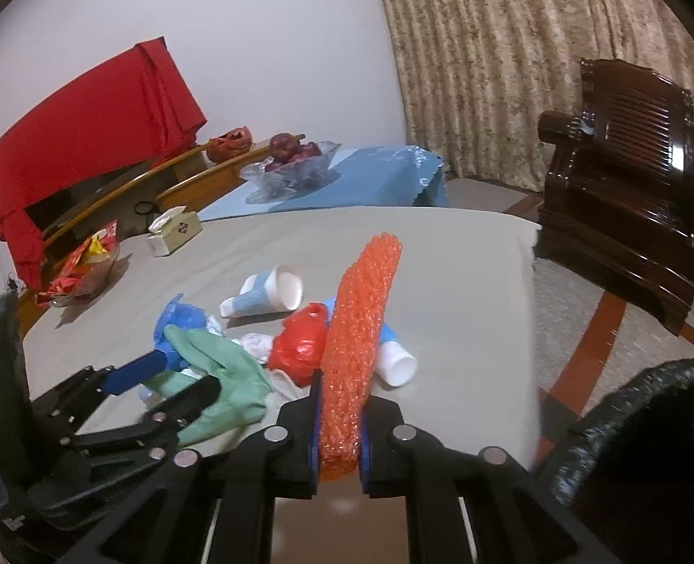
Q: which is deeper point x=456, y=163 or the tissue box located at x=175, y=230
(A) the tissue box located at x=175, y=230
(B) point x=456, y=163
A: (B)
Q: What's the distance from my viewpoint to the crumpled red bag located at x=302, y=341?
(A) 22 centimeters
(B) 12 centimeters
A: (A)
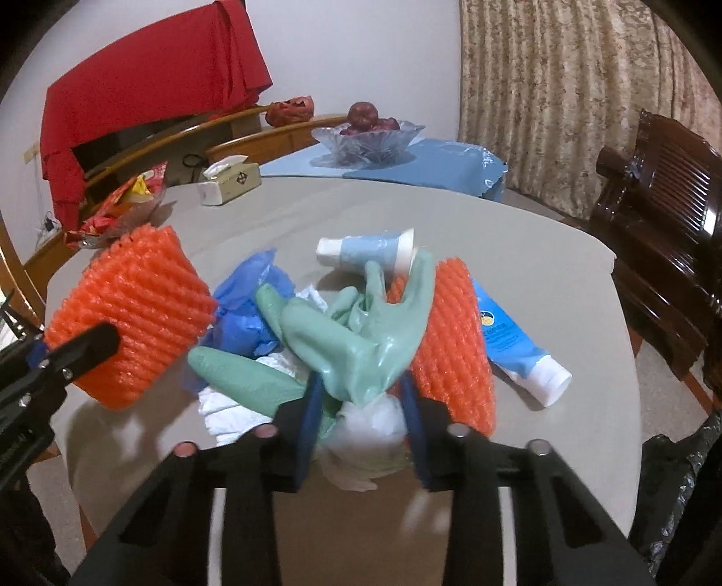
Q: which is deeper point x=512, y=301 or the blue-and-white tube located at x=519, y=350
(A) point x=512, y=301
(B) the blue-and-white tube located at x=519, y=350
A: (A)
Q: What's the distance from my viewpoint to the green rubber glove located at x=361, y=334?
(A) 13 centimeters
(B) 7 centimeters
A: (A)
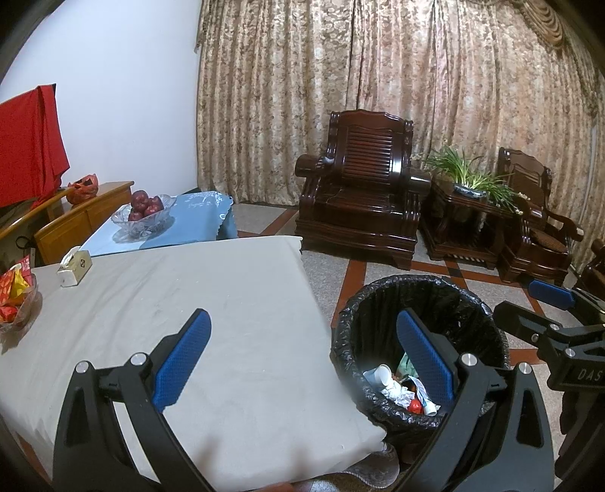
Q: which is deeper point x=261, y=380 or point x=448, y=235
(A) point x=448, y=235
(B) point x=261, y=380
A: (A)
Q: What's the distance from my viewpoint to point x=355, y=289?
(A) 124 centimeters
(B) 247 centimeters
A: (A)
